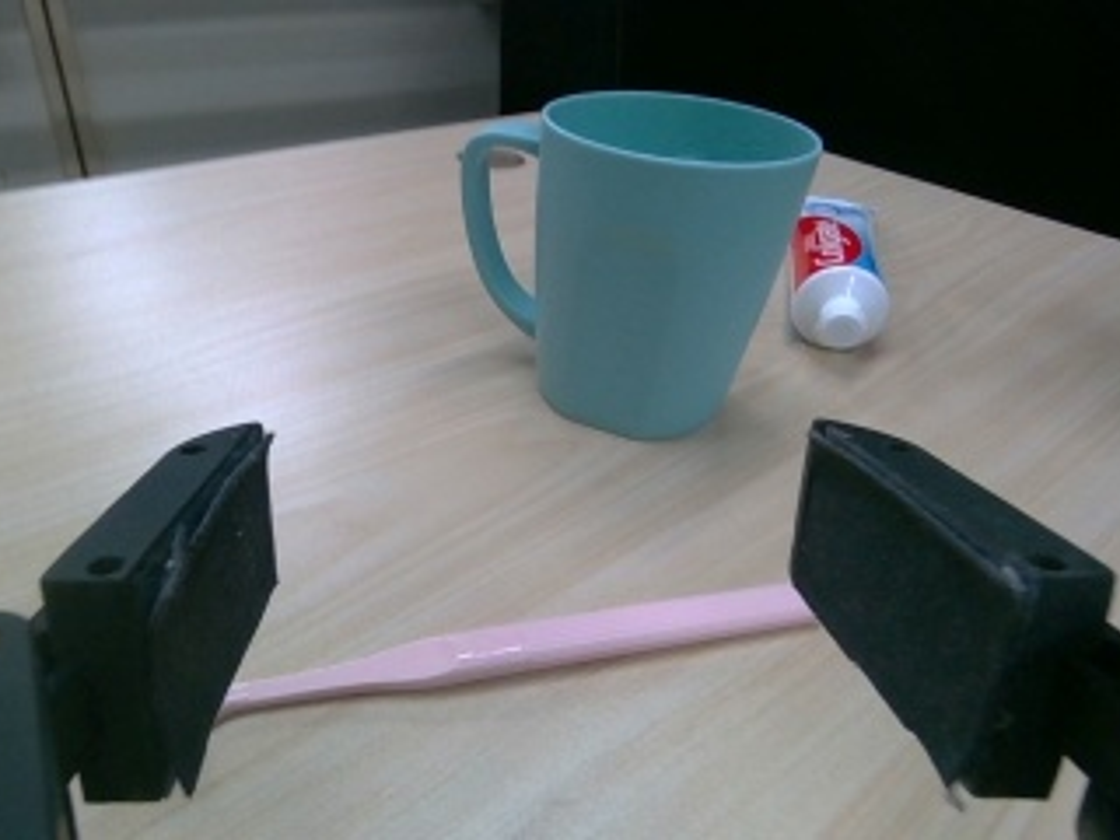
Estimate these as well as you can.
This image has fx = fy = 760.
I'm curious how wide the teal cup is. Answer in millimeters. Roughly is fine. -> Close to 113 millimetres.
